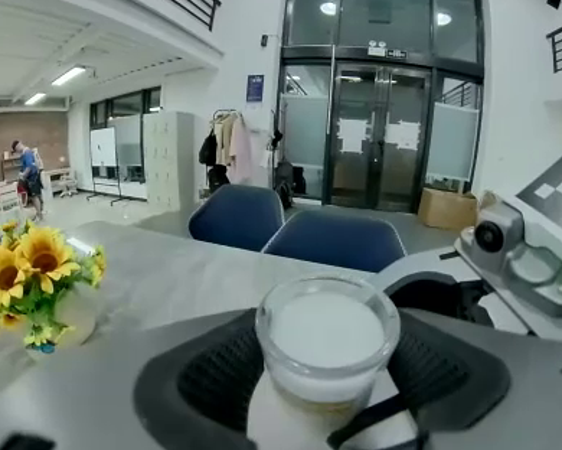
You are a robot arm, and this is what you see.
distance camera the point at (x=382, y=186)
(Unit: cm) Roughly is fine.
342
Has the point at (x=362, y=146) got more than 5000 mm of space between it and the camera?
No.
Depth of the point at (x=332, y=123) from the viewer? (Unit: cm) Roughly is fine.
334
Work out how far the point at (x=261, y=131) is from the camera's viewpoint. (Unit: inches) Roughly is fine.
132
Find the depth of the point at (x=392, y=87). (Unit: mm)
2828
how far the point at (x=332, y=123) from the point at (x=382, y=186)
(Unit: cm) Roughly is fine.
140
